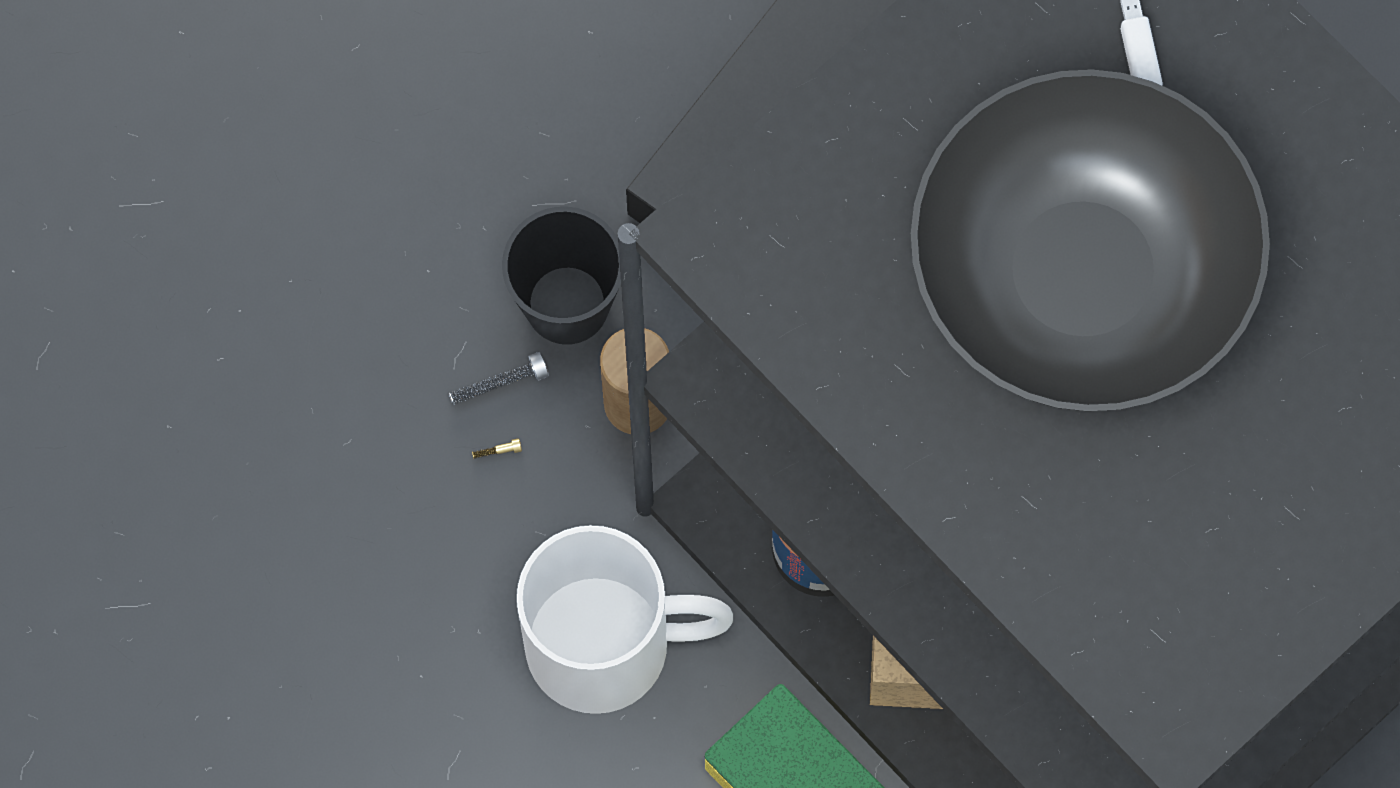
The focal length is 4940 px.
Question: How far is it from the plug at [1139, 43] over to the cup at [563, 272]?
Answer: 0.59 metres

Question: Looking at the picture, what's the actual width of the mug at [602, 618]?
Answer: 0.09 metres

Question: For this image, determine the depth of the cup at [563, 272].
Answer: 2.80 metres

